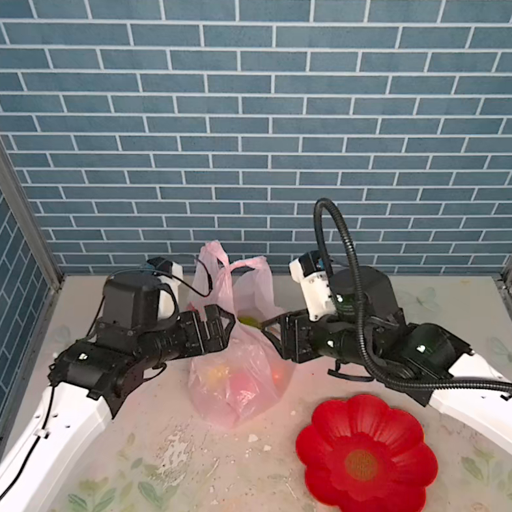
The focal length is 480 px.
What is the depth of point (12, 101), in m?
0.920
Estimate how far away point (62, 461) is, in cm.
47.2
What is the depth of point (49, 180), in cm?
105.2
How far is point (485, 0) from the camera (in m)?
0.790
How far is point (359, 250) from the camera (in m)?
1.210
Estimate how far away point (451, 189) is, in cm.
107.1
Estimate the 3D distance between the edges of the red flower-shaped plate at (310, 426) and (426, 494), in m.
0.237
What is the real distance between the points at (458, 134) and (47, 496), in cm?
95.9
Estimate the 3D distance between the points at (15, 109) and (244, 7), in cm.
48.0
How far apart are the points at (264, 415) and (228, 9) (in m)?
0.739
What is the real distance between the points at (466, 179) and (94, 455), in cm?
96.5
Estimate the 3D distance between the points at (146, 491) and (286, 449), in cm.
27.4
